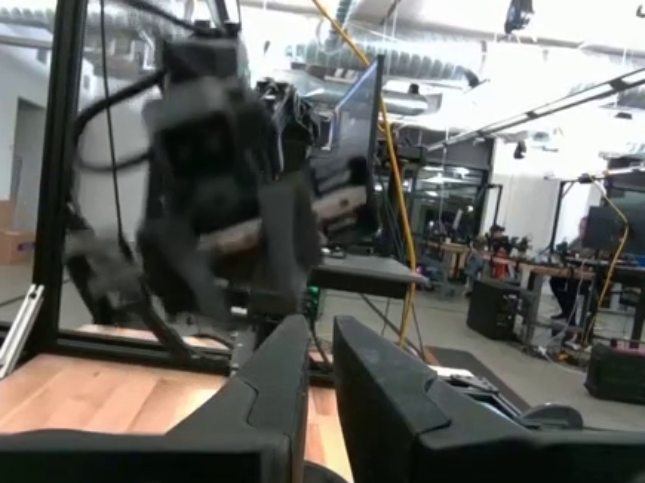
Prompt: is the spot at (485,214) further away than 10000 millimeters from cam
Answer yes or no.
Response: no

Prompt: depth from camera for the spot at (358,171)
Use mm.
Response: Roughly 306 millimeters.

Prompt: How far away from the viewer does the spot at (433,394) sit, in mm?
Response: Close to 72 millimeters.

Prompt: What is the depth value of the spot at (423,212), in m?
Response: Around 5.469 meters.

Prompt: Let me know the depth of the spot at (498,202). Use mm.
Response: Close to 5389 millimeters.

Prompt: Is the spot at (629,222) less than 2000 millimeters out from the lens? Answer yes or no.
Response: no

